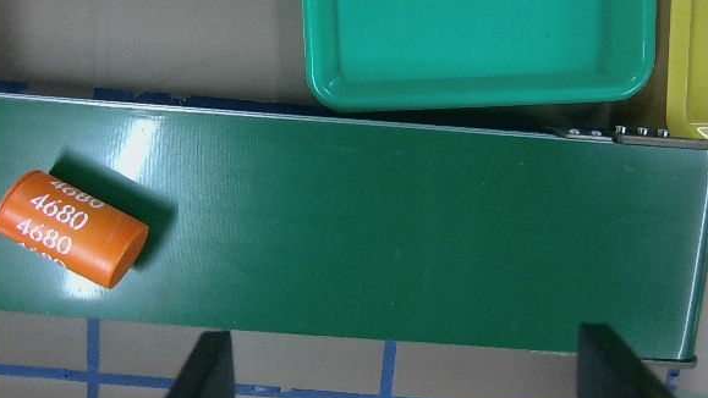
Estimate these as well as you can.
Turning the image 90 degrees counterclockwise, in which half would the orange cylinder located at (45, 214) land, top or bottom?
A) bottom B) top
A
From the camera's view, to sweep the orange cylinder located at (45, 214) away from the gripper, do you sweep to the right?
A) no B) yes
A
